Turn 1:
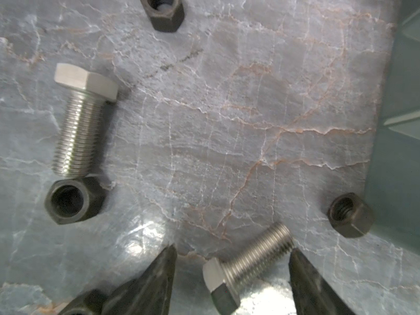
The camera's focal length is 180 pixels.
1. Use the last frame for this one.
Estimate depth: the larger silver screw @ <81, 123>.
~9.7 centimeters
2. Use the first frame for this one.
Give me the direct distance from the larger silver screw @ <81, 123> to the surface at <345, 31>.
~16.9 centimeters
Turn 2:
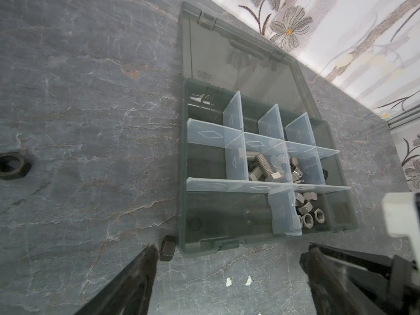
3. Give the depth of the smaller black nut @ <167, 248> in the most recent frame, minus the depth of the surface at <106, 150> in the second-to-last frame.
7.9 centimeters
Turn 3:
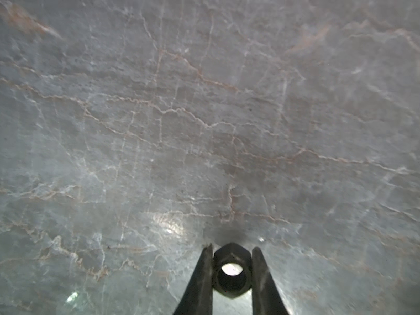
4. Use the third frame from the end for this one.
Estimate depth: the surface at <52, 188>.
~9.7 centimeters
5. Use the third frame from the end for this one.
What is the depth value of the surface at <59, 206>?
~9.9 centimeters
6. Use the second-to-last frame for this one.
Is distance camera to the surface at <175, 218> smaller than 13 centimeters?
No
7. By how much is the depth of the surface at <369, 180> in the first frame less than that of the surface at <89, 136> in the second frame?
12.1 centimeters
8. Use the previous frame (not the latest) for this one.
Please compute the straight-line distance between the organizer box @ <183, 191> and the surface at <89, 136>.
~12.5 centimeters
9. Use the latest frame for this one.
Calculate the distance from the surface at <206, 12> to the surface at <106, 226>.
~13.3 centimeters
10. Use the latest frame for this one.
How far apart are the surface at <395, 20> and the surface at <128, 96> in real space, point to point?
~15.9 centimeters
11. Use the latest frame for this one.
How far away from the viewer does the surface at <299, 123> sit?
~9.8 centimeters
